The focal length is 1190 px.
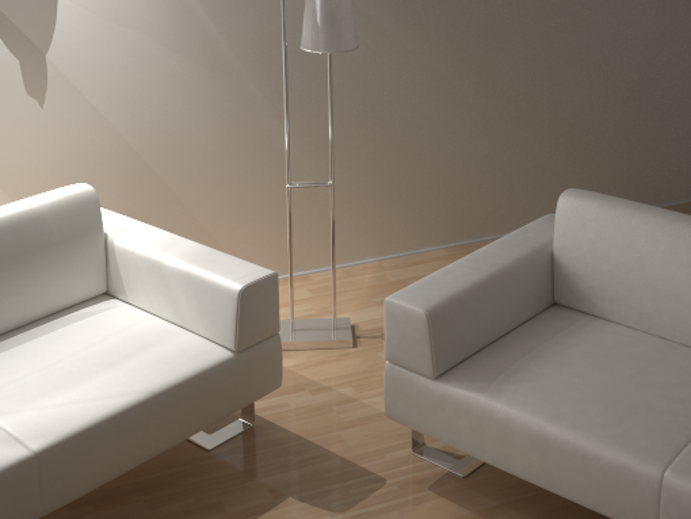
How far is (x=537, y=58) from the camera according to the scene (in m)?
5.12

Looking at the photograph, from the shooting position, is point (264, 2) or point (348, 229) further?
point (348, 229)

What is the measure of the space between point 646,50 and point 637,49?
0.18 feet

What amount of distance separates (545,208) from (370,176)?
2.99 feet

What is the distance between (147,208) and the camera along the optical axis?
4.65 m

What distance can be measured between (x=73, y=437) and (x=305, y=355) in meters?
1.31

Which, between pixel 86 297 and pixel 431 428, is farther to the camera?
pixel 86 297

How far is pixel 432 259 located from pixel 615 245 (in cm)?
157

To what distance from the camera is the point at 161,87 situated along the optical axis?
449 cm

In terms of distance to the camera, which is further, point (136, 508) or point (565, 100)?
point (565, 100)

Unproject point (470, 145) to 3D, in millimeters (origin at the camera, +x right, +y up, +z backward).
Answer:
(544, 492, -5143)

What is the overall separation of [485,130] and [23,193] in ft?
6.46

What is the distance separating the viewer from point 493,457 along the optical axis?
337 cm

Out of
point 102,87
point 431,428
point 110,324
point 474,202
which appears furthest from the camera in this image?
point 474,202

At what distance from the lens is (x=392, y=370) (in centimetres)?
355

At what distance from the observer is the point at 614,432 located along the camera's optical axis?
316cm

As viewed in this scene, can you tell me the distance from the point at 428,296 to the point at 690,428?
0.78 meters

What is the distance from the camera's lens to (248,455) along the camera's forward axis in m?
3.81

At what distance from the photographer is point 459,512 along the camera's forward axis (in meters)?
3.53

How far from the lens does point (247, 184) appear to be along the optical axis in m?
4.78

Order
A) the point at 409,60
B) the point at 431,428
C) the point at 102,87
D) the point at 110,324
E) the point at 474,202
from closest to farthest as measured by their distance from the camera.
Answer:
the point at 431,428, the point at 110,324, the point at 102,87, the point at 409,60, the point at 474,202

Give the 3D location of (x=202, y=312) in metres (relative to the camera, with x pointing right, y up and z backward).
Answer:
(-0.43, -0.15, -3.66)

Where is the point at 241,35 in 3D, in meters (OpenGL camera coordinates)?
(-0.40, 0.86, -4.54)
